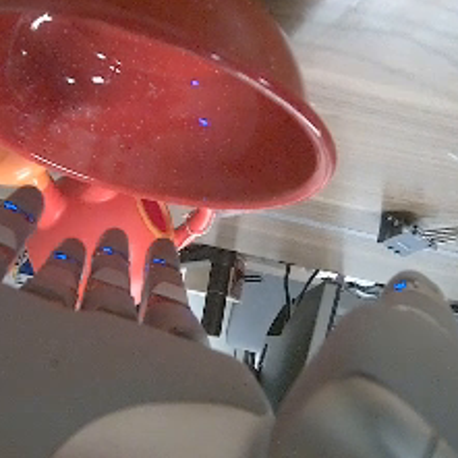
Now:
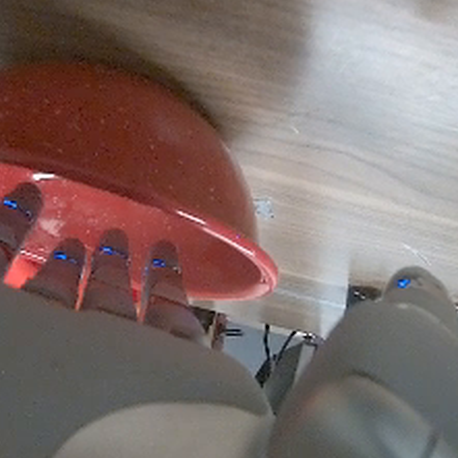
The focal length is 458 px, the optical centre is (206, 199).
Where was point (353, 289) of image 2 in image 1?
[386, 214]
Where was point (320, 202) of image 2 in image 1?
[365, 104]
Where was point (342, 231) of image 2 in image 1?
[384, 140]
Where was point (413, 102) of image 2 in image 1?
out of view
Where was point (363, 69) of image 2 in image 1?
out of view
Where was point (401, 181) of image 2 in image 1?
out of view
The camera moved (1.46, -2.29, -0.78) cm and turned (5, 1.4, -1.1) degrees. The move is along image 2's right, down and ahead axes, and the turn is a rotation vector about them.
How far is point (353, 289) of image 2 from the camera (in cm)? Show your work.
Match in image 1: (386, 214)
Lens distortion: small, but non-square pixels can throw off triangulation
Depth by eye ~ 38.5 cm
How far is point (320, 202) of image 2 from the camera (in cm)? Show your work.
Match in image 1: (365, 104)
Lens distortion: small, but non-square pixels can throw off triangulation
Depth by eye ~ 24.1 cm
